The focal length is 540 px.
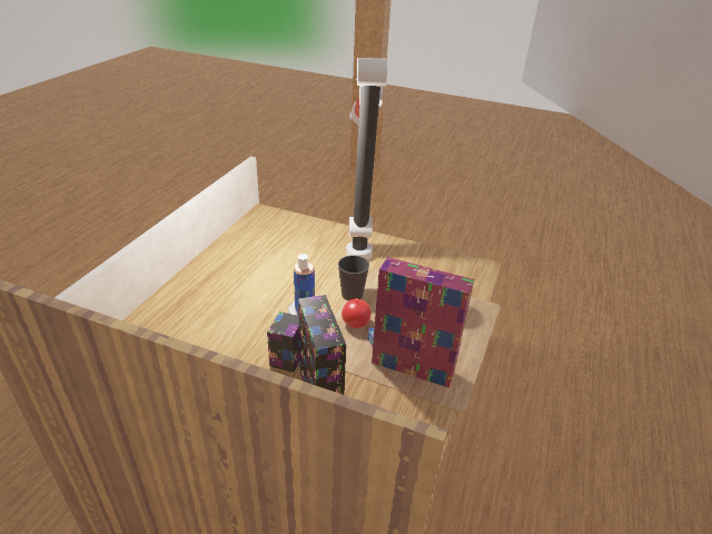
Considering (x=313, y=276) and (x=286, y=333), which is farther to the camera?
(x=313, y=276)

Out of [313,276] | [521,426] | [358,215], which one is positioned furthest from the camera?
[521,426]

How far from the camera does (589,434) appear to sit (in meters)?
2.112

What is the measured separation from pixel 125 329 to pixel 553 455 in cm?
172.6

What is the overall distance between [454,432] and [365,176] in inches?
45.66

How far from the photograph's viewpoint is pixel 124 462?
1136 mm

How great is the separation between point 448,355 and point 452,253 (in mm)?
585

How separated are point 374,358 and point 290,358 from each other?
20.2cm

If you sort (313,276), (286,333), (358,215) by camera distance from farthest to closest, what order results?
1. (358,215)
2. (313,276)
3. (286,333)

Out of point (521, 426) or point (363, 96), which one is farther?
point (521, 426)

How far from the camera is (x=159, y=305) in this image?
145.8 centimetres

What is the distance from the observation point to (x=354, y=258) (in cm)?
150.0

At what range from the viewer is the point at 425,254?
1.712 m

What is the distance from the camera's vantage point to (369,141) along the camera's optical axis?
1367mm

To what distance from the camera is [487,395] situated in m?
2.254

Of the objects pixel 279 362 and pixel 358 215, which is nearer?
pixel 279 362

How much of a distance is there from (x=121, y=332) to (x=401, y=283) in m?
0.553

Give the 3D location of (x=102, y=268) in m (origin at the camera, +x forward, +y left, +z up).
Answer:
(1.295, 0.610, -0.004)

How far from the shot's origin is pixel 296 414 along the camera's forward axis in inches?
31.91

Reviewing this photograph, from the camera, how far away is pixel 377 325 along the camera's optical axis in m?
1.235

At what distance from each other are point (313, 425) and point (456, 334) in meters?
0.459

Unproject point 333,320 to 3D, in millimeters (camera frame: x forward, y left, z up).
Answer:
(1091, 46, -110)

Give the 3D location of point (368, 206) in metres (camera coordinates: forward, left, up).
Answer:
(1.544, -0.037, 0.175)
